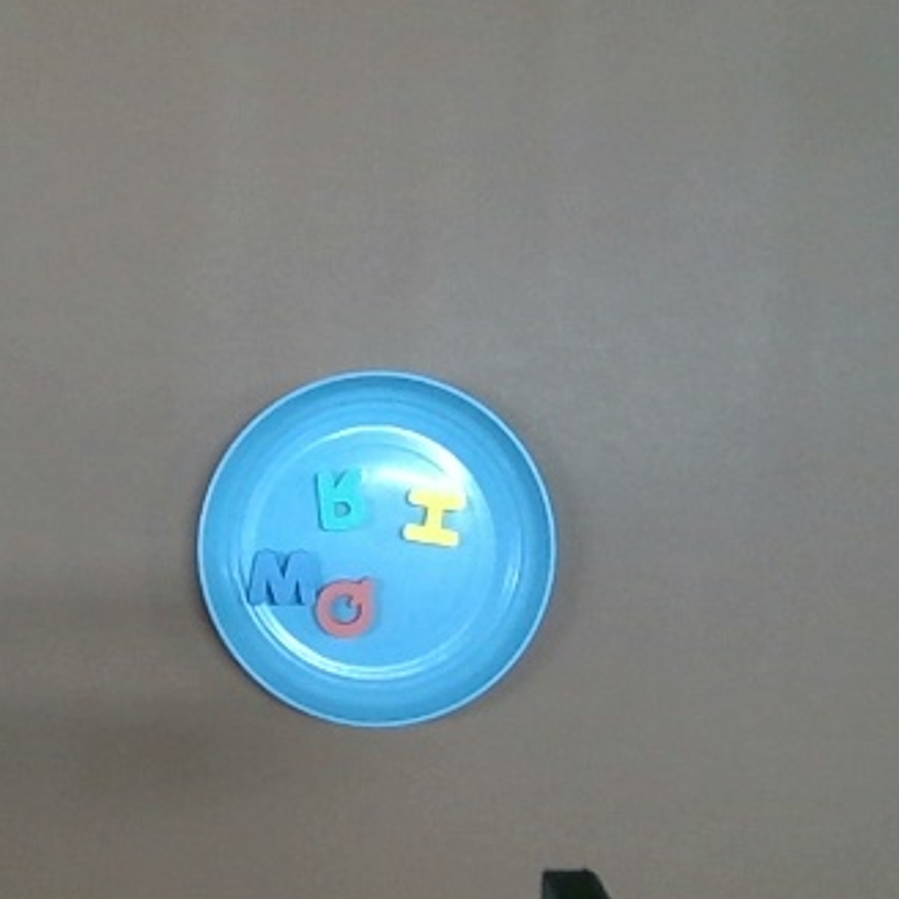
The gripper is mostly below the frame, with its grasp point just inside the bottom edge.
Query: How should I move, left or right, to get my gripper in line with the blue plate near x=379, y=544?
A: left
B: right
Result: B
Query: With 90 centimetres more along my pointing direction, would I still be short of the blue plate?
A: No
B: Yes
Result: A
